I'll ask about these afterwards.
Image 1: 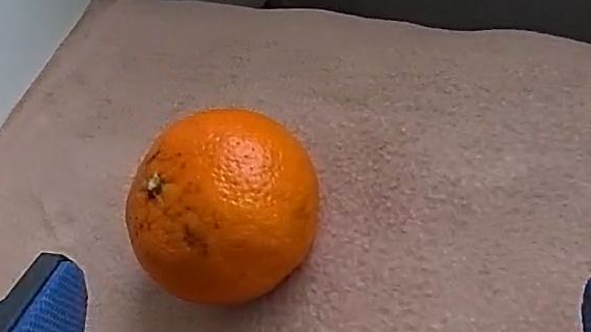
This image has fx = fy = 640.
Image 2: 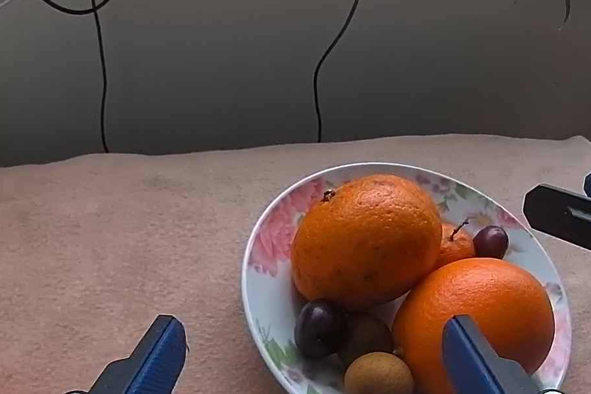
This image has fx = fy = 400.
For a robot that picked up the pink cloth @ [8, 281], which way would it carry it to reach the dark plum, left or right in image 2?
right
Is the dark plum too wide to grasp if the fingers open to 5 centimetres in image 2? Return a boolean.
false
